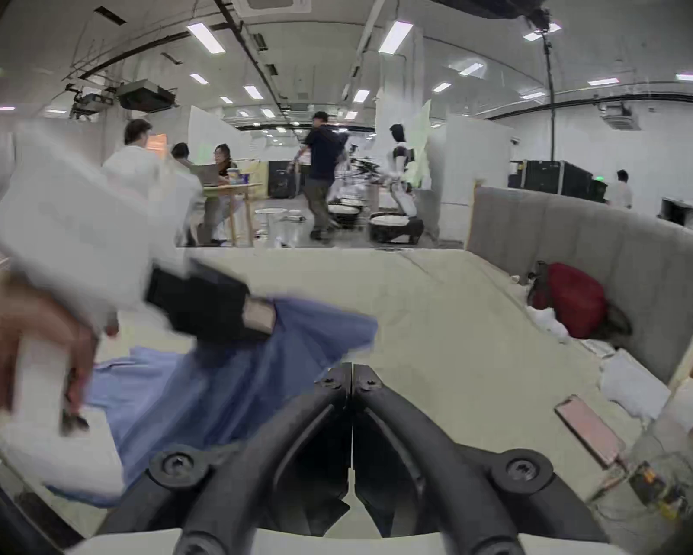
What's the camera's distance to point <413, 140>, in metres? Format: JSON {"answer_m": 3.379}
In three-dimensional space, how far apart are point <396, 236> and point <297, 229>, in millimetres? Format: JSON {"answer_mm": 1635}
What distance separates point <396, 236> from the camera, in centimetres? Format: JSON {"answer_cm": 294.0}
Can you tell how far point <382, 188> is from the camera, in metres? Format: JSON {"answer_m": 3.528}
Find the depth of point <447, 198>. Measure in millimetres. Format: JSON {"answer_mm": 2887}
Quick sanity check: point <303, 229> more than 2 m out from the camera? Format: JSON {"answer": true}
